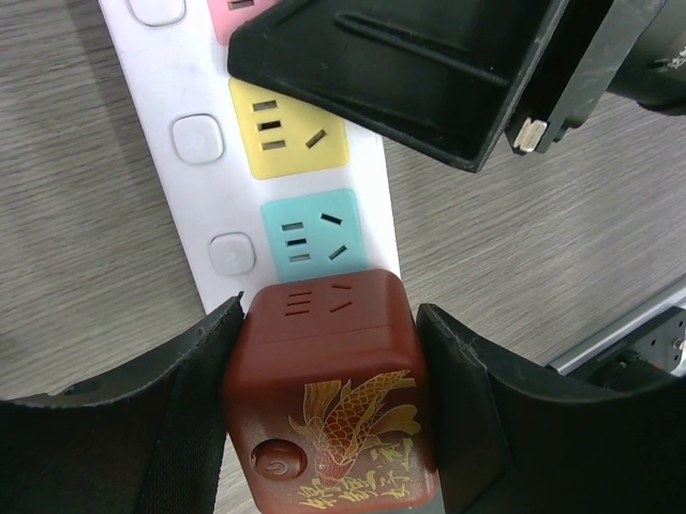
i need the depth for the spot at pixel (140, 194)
165 mm
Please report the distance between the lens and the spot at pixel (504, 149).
241 mm
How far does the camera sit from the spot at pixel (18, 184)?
147 mm
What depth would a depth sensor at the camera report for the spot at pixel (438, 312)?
132 mm
